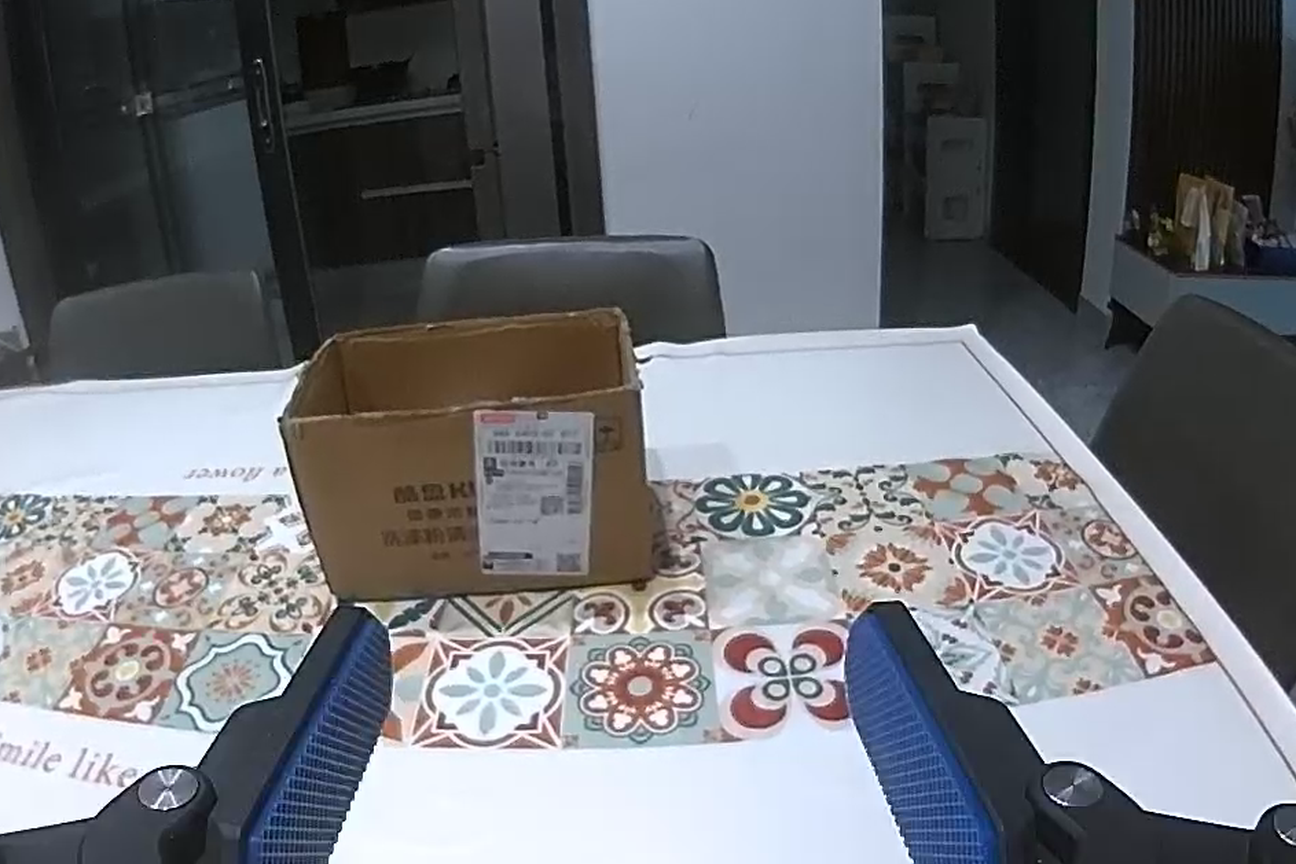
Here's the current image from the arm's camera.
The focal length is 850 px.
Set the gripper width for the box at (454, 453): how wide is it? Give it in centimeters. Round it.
About 23 cm, judging by the image.
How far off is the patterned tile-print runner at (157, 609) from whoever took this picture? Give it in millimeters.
Somewhere near 576 mm.
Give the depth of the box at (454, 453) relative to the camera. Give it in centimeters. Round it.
Approximately 53 cm.
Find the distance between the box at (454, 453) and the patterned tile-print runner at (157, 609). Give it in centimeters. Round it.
My estimate is 29 cm.
